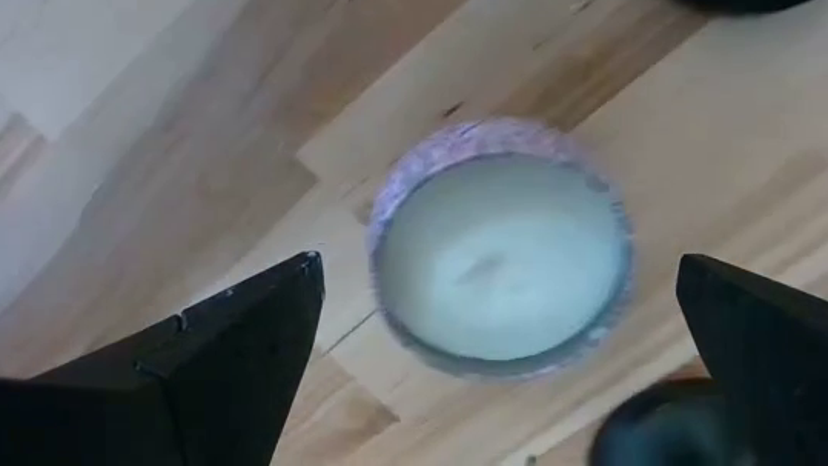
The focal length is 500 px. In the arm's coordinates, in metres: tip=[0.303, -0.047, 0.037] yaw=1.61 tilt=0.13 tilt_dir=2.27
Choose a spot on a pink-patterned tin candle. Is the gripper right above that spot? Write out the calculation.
Pink-patterned tin candle: pixel (500, 229)
Going straight down, the gripper lands at: (493, 266)
Offset right in the image ≈ 0.001 m
Offset up in the image ≈ 0.009 m
Image right, in the arm's axes = (cos(yaw), sin(yaw)) = (cos(1.61), sin(1.61)) = (-0.039, 0.999)
Image up, in the arm's axes = (-sin(yaw), cos(yaw)) = (-0.999, -0.039)
Move = offset right · image right + offset up · image up = 0.001 · (-0.039, 0.999) + 0.009 · (-0.999, -0.039) = (-0.009, 0.001) m
Target = tip + move = (0.303, -0.047) + (-0.009, 0.001) = (0.294, -0.046) m
Length of the move = √((-0.009)² + 0.001²) = 0.009 m
Lined up (within 0.02 m)? 0.009 < 0.02, so yes
